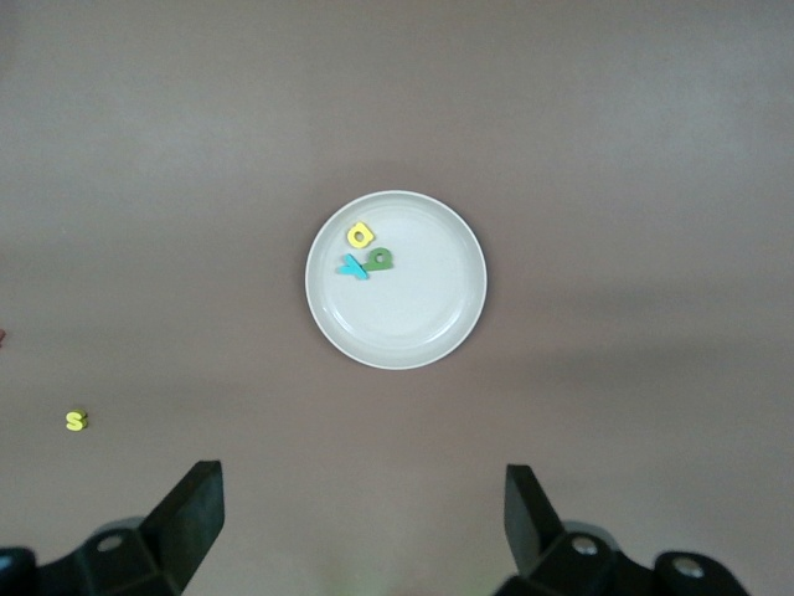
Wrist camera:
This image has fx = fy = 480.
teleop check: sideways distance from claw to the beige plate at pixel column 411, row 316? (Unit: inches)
right 1.1 in
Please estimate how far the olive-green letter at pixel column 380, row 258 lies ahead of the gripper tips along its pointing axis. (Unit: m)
approx. 0.385 m
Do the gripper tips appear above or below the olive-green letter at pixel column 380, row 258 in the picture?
below
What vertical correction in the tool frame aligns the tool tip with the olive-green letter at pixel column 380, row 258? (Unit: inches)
up 2.4 in
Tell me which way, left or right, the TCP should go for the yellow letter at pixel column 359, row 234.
left
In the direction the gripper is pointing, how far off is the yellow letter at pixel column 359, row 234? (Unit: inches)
approx. 15.0 in
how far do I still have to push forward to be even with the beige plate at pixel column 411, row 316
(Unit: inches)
approx. 15.4 in
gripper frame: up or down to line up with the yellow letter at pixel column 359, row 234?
up
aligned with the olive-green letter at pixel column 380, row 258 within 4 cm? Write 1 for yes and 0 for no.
0
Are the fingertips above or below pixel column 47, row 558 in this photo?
above
